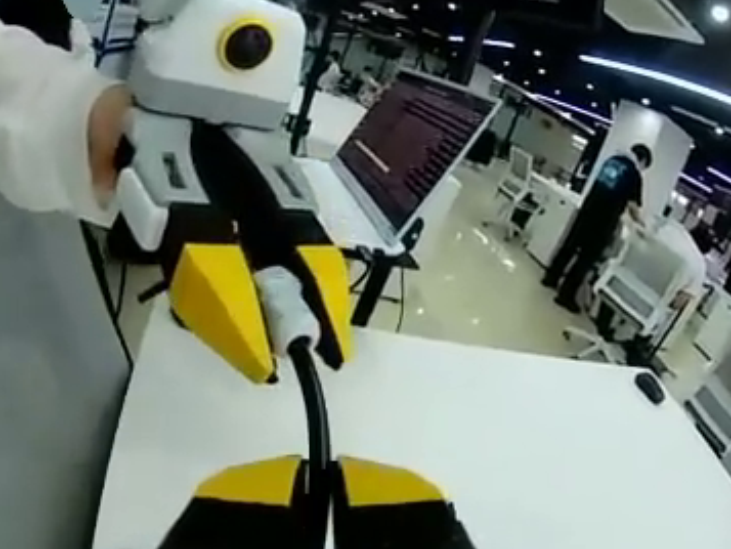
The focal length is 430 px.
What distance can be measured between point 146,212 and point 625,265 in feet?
9.63

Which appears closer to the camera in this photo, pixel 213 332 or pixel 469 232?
pixel 213 332

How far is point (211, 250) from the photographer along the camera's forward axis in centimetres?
13.5

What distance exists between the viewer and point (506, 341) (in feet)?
8.36

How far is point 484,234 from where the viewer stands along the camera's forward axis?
4381mm

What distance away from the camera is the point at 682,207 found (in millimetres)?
5032

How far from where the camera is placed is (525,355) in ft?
2.59

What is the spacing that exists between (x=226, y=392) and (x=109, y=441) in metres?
0.15

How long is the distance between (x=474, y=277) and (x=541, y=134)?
128.85 inches

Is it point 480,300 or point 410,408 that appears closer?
point 410,408

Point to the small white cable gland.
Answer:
[281,308]

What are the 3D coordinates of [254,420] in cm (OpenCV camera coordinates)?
(-11.7, 15.9, 43.6)

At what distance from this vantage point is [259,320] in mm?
130

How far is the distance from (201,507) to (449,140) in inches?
21.81

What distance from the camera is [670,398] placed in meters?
0.88

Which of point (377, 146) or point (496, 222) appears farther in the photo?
point (496, 222)

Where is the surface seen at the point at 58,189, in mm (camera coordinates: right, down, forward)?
(-178, -50, 202)

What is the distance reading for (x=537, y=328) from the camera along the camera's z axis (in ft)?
9.36
